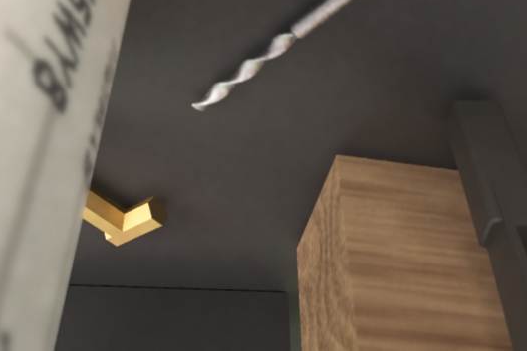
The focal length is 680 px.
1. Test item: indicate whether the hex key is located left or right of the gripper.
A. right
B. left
B. left
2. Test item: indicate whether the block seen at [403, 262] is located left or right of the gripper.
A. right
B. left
A. right
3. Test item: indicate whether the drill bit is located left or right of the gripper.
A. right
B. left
A. right
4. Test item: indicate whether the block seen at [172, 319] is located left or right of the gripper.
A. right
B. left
B. left
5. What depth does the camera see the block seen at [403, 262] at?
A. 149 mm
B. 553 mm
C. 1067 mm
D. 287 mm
A. 149 mm
